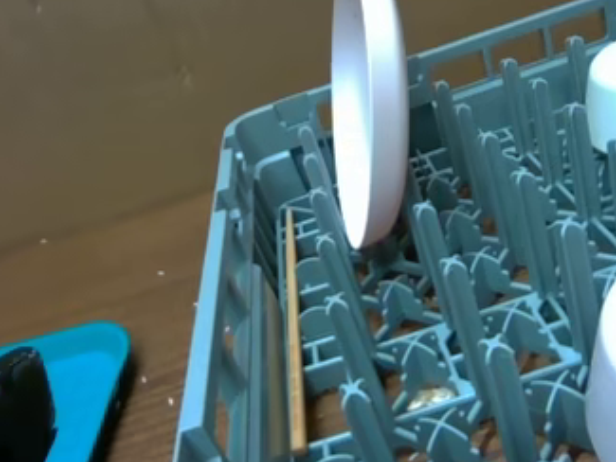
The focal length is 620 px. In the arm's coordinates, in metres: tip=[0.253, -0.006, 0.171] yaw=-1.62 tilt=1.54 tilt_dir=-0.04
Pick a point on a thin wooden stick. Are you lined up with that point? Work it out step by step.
Thin wooden stick: at (298, 436)
Where the gripper would land, going straight down: below the picture
Error right in the picture ≈ -0.074 m
Error up in the picture ≈ 0.134 m
Picture right, in the arm's axes = (cos(yaw), sin(yaw)) = (cos(-1.62), sin(-1.62)) = (-0.049, -0.999)
Picture up, in the arm's axes = (-sin(yaw), cos(yaw)) = (0.999, -0.049)
Move = error right × picture right + error up × picture up = -0.074 × (-0.049, -0.999) + 0.134 × (0.999, -0.049) = (0.137, 0.067) m
Target = tip + move = (0.253, -0.006) + (0.137, 0.067) = (0.390, 0.061) m
Length of the move = √(0.137² + 0.067²) = 0.153 m
Lined up (within 0.02 m)? 0.153 ≥ 0.02, so no
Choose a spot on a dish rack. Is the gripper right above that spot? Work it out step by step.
Dish rack: at (398, 339)
Where the gripper would land, going straight down: below the picture
Error right in the picture ≈ -0.021 m
Error up in the picture ≈ 0.185 m
Picture right, in the arm's axes = (cos(yaw), sin(yaw)) = (cos(-1.62), sin(-1.62)) = (-0.049, -0.999)
Picture up, in the arm's axes = (-sin(yaw), cos(yaw)) = (0.999, -0.049)
Move = error right × picture right + error up × picture up = -0.021 × (-0.049, -0.999) + 0.185 × (0.999, -0.049) = (0.186, 0.012) m
Target = tip + move = (0.253, -0.006) + (0.186, 0.012) = (0.439, 0.006) m
Length of the move = √(0.186² + 0.012²) = 0.186 m
Lined up (within 0.02 m)? 0.186 ≥ 0.02, so no
